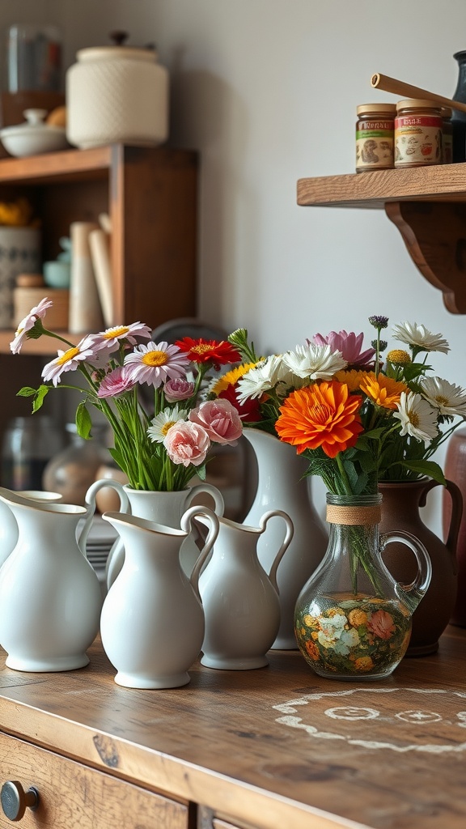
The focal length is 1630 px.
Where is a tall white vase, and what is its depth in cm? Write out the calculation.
Position in the image: (302, 518)
Endpoints: (273, 435), (296, 648)
Apparent span = sqrt((296 - 273)^2 + (648 - 435)^2) = 214 px
Actual span ≈ 28.0 cm
Distance from the camera = focal length * actual span / apparent span = 1630 * 28.0 / 214 = 213.3 cm
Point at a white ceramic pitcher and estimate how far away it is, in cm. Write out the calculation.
Position in the image: (155, 602)
Endpoints: (146, 687), (162, 525)
Apparent span = sqrt((162 - 146)^2 + (687 - 525)^2) = 163 px
Actual span ≈ 19.4 cm
Distance from the camera = focal length * actual span / apparent span = 1630 * 19.4 / 163 = 194.0 cm
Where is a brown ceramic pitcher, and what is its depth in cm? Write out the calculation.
Position in the image: (437, 550)
Endpoints: (412, 481), (435, 650)
Apparent span = sqrt((435 - 412)^2 + (650 - 481)^2) = 171 px
Actual span ≈ 22.2 cm
Distance from the camera = focal length * actual span / apparent span = 1630 * 22.2 / 171 = 211.6 cm
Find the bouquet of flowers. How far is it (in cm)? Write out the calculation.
Position in the image: (121, 404)
Endpoints: (20, 322), (234, 444)
Apparent span = sqrt((234 - 20)^2 + (444 - 322)^2) = 246 px
Actual span ≈ 30.4 cm
Distance from the camera = focal length * actual span / apparent span = 1630 * 30.4 / 246 = 201.4 cm
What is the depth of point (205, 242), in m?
2.911
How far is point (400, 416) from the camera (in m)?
1.920
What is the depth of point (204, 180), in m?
2.903
